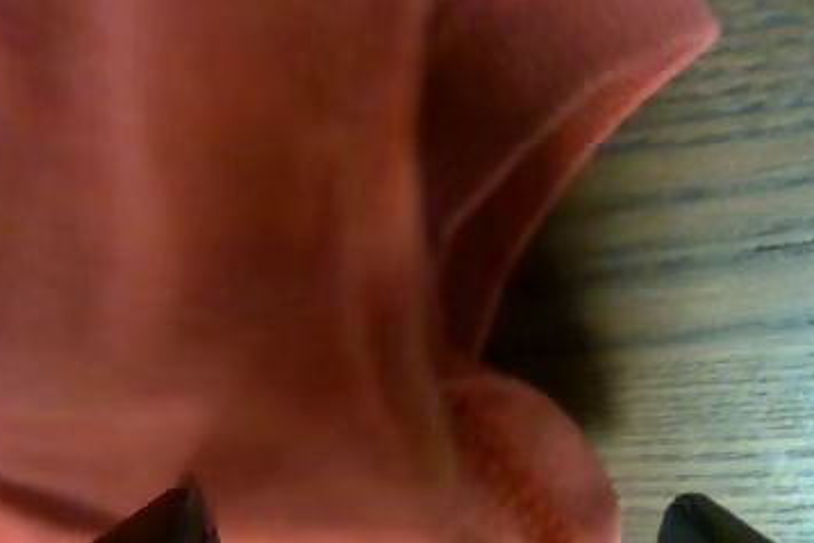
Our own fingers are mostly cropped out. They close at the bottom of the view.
Input: To point the jaws dead-on at the fabric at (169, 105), how much should they move horizontally and vertically in the gripper's frame in centimeters? Just the number. Positive means right and down.
Output: -3.5, -4.9
Input: Give me the range from the camera to the fabric. Answer in centimeters. Just the number.
Output: 9.8
